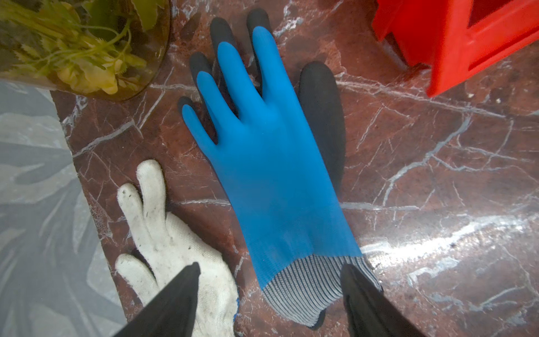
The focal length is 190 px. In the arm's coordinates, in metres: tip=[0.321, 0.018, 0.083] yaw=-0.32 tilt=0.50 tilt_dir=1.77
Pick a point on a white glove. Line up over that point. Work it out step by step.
White glove: at (171, 247)
Going straight down, the gripper lands at: (283, 240)
Gap right in the image ≈ -0.114 m
Gap up in the image ≈ -0.025 m
Image right, in the arm's axes = (cos(yaw), sin(yaw)) = (cos(-0.32), sin(-0.32)) = (0.949, -0.315)
Image up, in the arm's axes = (-sin(yaw), cos(yaw)) = (0.315, 0.949)
Move = gap right · image right + gap up · image up = -0.114 · (0.949, -0.315) + (-0.025) · (0.315, 0.949) = (-0.116, 0.012) m
New position = tip + move = (0.321, 0.018) + (-0.116, 0.012) = (0.205, 0.030) m
Length of the move = √((-0.116)² + 0.012²) = 0.117 m
Lined up before moving (within 0.02 m)? 0.117 ≥ 0.02, so no
